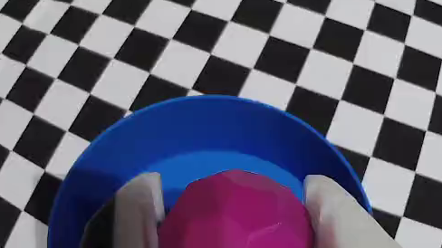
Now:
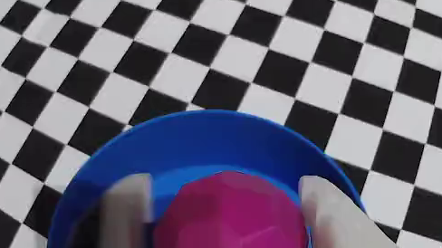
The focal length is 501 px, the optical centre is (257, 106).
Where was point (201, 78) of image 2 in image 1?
[202, 64]
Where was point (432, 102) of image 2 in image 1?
[433, 89]
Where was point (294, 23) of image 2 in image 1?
[295, 9]
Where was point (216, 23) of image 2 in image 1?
[217, 9]
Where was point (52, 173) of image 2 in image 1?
[53, 159]
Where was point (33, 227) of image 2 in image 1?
[33, 214]
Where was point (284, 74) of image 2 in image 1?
[285, 60]
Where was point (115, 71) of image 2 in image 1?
[116, 57]
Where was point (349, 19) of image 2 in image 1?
[350, 6]
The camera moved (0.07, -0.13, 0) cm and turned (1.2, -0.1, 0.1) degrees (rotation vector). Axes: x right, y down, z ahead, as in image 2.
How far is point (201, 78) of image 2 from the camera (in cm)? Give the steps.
Match in image 1: (202, 64)
Lens distortion: small
Corrected for the turn = (202, 64) rotated by (-1.2, 0.1, -0.1) degrees = (203, 75)
Disparity in y = 75 - 78 = -3 px, too small to triangulate
Estimated depth ≈ 22.0 cm
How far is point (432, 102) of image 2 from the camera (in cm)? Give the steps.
Match in image 1: (433, 89)
Lens distortion: too large to triangulate
Estimated depth ≈ 21.4 cm
